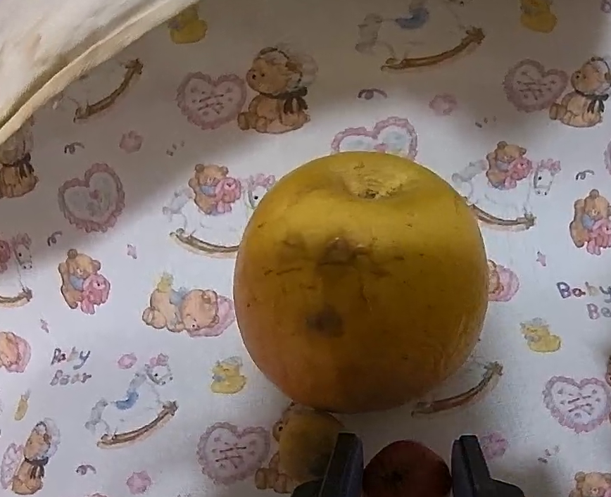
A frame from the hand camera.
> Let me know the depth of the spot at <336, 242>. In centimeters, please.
It's 11.2 cm away.
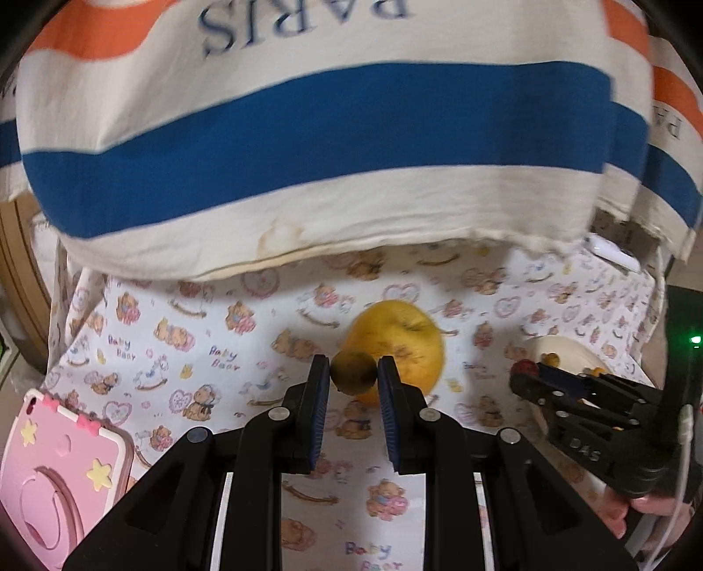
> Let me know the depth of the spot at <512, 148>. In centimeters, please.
It's 11.2 cm away.
